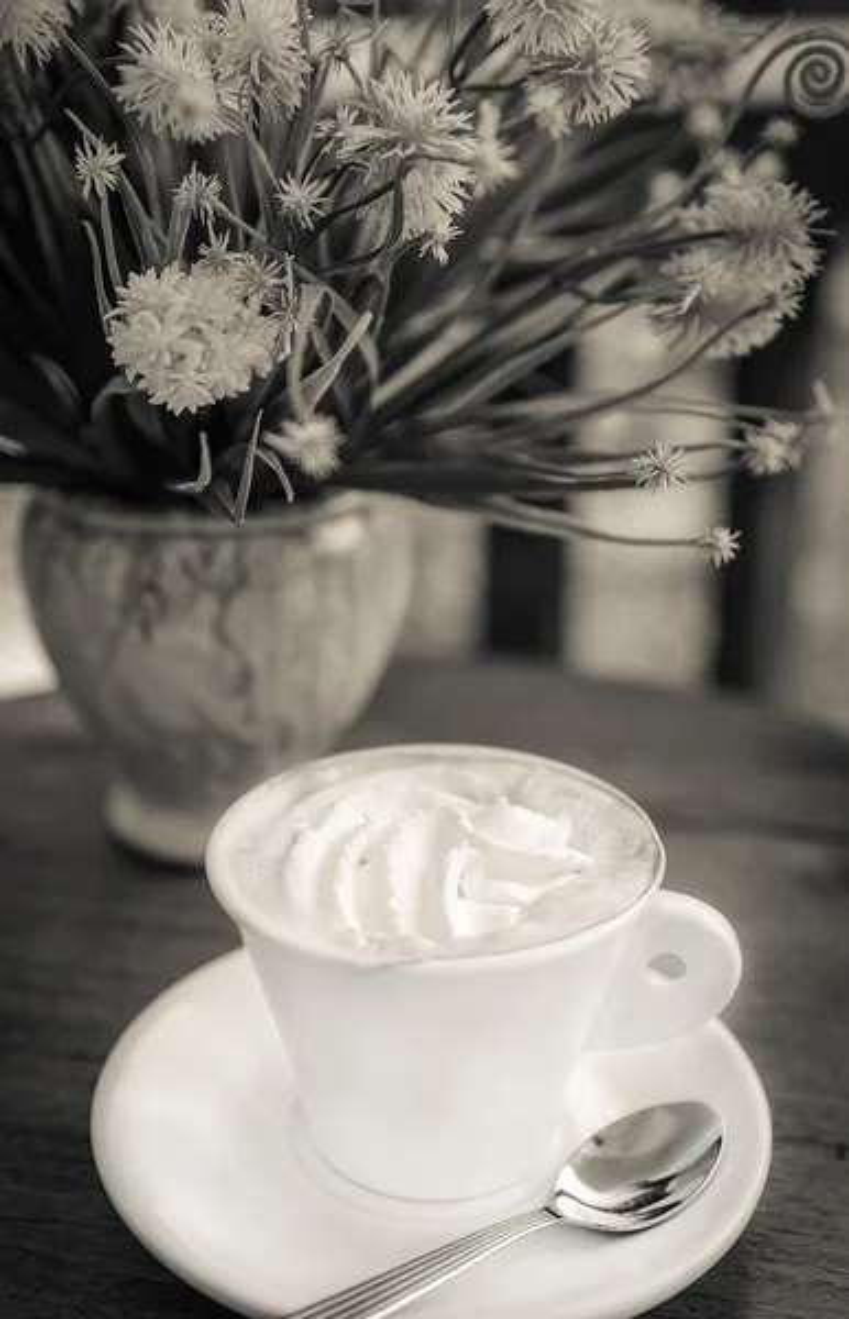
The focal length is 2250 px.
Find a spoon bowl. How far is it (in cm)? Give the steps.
Pixel: (641, 1168)
Edge pixels: (557, 1214), (722, 1122)
Apparent size = √((722 − 557)² + (1214 − 1122)²) = 189 px
Actual size ≈ 4.0 cm
Distance from the camera = focal length × actual size ÷ apparent size = 2250 × 4.0 ÷ 189 = 47.6 cm
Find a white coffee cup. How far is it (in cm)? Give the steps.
Pixel: (467, 1018)
Edge pixels: (282, 1036), (735, 988)
Apparent size = √((735 − 282)² + (1036 − 988)²) = 456 px
Actual size ≈ 9.4 cm
Distance from the camera = focal length × actual size ÷ apparent size = 2250 × 9.4 ÷ 456 = 46.4 cm
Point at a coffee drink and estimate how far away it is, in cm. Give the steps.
Pixel: (440, 851)
Edge pixels: (234, 856), (660, 851)
Apparent size = √((660 − 234)² + (856 − 851)²) = 426 px
Actual size ≈ 8.9 cm
Distance from the camera = focal length × actual size ÷ apparent size = 2250 × 8.9 ÷ 426 = 47.0 cm
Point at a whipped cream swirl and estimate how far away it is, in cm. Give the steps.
Pixel: (421, 862)
Edge pixels: (280, 858), (588, 867)
Apparent size = √((588 − 280)² + (867 − 858)²) = 308 px
Actual size ≈ 6.3 cm
Distance from the camera = focal length × actual size ÷ apparent size = 2250 × 6.3 ÷ 308 = 46.0 cm
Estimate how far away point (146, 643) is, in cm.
59.9
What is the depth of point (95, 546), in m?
0.60
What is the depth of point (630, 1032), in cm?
49.3
